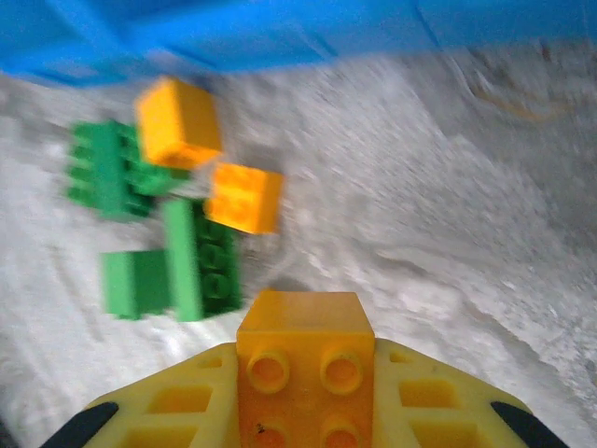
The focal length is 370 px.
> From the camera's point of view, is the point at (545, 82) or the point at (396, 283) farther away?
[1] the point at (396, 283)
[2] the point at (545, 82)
1
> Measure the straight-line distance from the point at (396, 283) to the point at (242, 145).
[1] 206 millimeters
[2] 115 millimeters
2
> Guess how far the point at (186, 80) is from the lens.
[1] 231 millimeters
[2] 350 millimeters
1
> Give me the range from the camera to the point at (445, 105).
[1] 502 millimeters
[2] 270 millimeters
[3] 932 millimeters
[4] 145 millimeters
4
